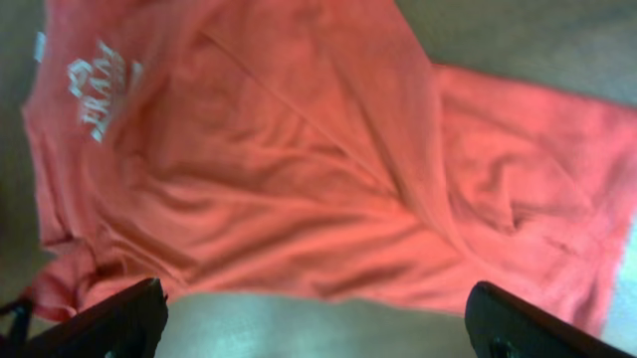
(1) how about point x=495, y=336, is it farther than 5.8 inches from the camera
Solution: no
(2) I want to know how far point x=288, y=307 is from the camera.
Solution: 13.9 inches
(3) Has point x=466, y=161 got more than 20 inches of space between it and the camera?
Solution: no
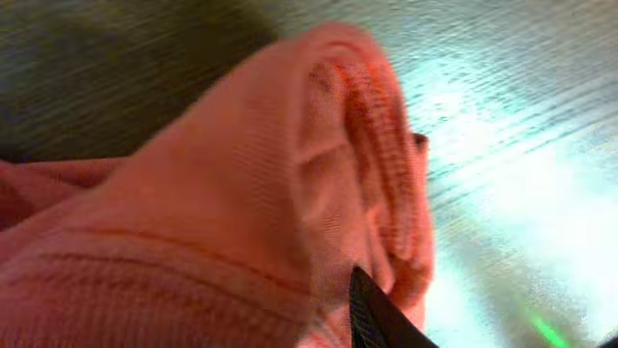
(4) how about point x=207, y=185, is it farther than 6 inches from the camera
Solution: no
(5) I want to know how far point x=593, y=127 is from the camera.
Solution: 6.8 inches
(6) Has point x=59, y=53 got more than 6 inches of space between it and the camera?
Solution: no
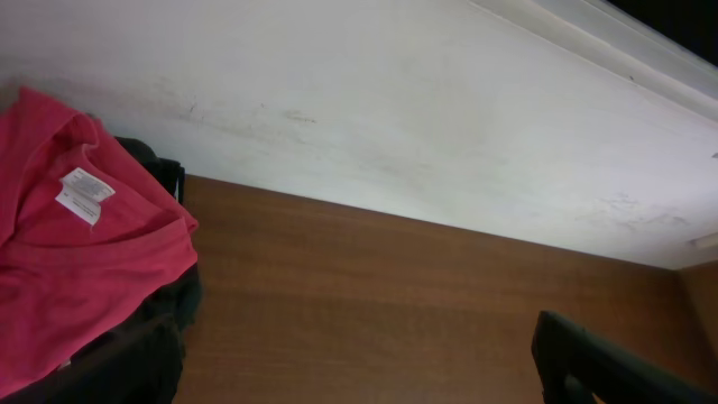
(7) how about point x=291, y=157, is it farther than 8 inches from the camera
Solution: yes
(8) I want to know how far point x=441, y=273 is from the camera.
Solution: 24.3 inches
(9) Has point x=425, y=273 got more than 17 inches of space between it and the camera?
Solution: yes
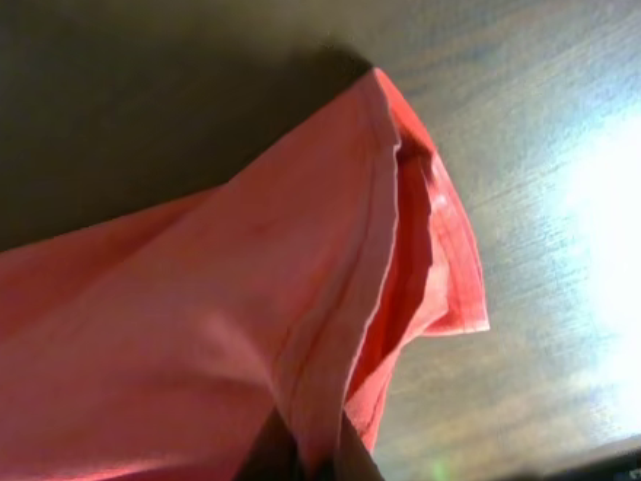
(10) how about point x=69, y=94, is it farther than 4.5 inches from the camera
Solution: yes
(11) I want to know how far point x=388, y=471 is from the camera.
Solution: 15.3 inches
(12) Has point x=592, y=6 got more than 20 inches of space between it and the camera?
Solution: no
